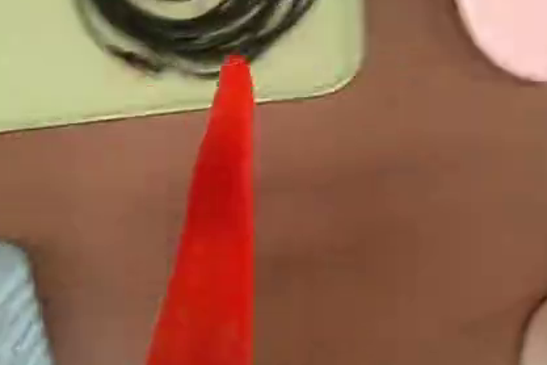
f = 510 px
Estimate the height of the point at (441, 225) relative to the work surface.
0.00 metres
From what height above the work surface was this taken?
0.45 metres
